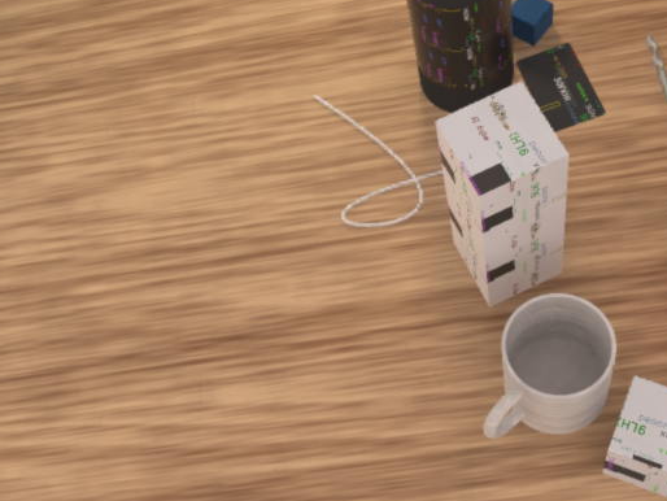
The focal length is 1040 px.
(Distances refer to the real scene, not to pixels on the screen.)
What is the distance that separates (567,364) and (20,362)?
477 mm

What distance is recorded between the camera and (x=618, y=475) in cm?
79.0

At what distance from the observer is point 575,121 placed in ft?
3.08

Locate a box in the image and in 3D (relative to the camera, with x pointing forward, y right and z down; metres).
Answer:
(505,191), at (0.713, 0.118, -0.040)

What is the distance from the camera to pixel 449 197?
82.3 centimetres

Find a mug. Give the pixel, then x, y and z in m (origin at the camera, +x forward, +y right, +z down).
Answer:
(554,362), at (0.843, 0.180, 0.091)

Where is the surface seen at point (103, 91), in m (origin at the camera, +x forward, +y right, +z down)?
(1.048, -0.230, -0.159)

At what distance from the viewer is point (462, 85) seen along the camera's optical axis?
92.2 cm

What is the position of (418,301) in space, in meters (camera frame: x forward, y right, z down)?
(0.891, 0.073, 0.044)

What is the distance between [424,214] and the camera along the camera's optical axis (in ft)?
3.04

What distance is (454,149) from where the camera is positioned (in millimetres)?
721

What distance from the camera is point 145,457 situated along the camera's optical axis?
873 mm

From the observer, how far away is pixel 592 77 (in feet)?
3.14
